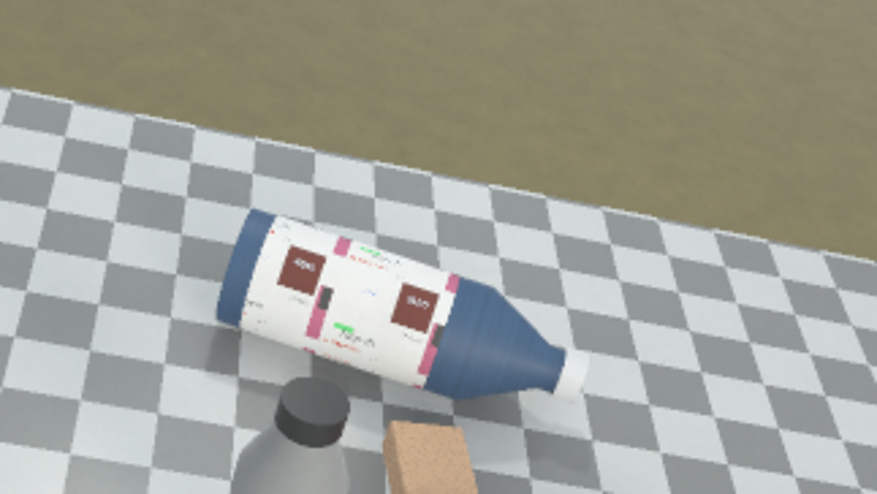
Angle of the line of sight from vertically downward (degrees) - 57 degrees
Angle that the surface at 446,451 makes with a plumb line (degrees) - 90 degrees
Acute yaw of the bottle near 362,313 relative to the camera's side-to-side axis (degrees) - 10 degrees
